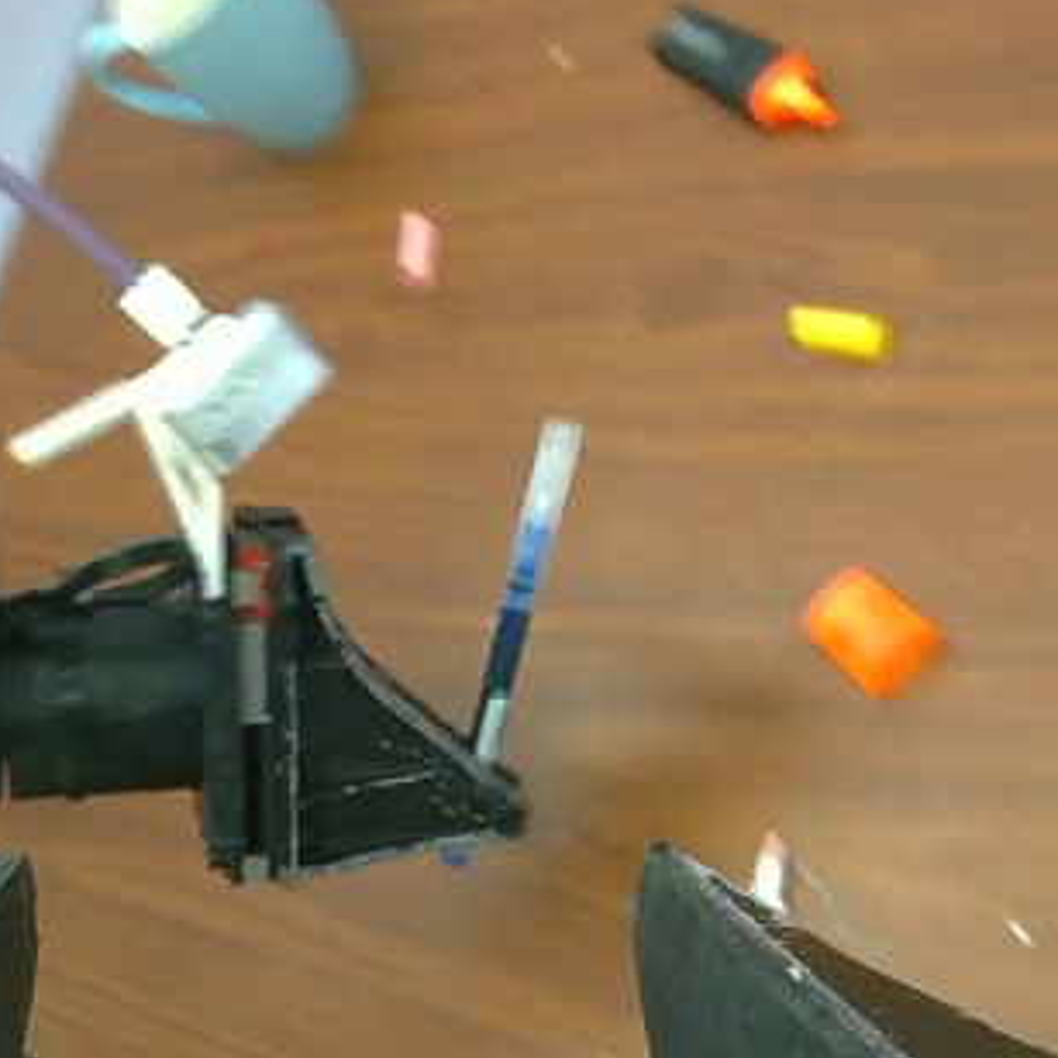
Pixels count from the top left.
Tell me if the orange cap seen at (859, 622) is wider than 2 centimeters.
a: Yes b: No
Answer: a
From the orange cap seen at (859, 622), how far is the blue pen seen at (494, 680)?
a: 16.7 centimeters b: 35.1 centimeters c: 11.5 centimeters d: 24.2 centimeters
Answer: c
